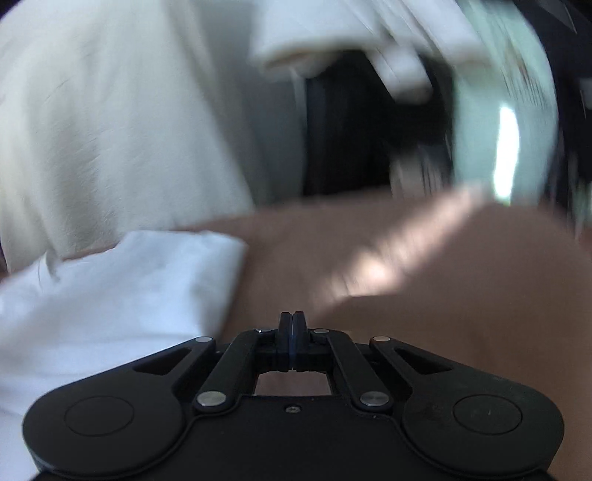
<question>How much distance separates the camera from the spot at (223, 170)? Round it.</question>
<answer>About 19in.</answer>
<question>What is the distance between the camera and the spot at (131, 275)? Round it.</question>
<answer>About 9in.</answer>
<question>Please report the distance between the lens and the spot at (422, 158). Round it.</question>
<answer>About 25in.</answer>
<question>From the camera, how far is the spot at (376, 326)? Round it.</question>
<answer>About 6in.</answer>
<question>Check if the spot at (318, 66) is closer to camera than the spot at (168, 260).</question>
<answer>No.</answer>
